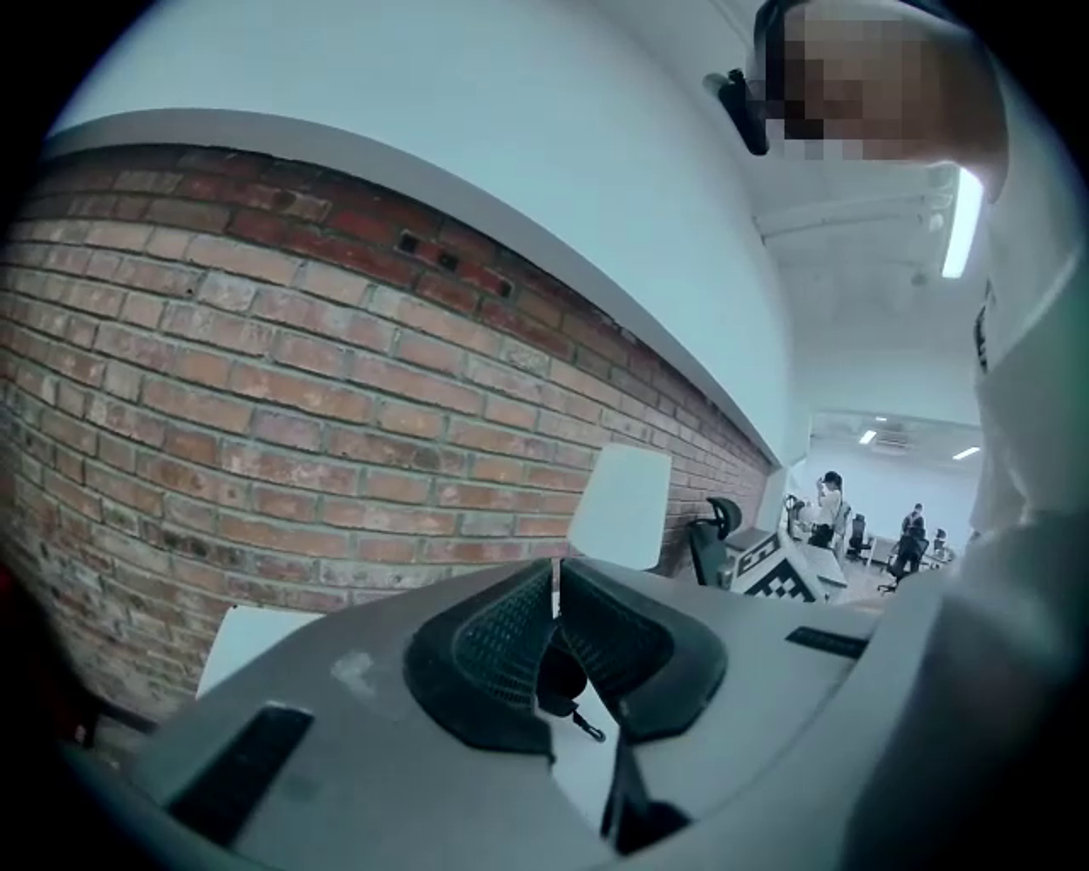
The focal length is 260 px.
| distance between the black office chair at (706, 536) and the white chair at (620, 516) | 78.2 cm |
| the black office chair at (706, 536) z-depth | 87.8 cm |
